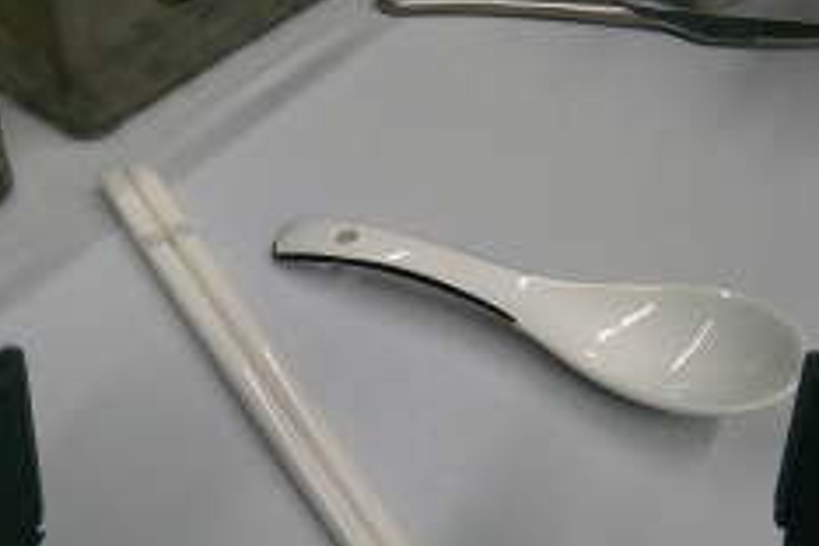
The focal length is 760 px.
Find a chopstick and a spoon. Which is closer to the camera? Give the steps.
Chopstick: at (341, 498), depth ≈ 16.9 cm
Spoon: at (691, 351), depth ≈ 19.8 cm
Comparison: 16.9 < 19.8
Answer: chopstick
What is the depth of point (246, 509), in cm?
16.5
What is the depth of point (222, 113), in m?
0.253
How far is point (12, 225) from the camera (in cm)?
20.9
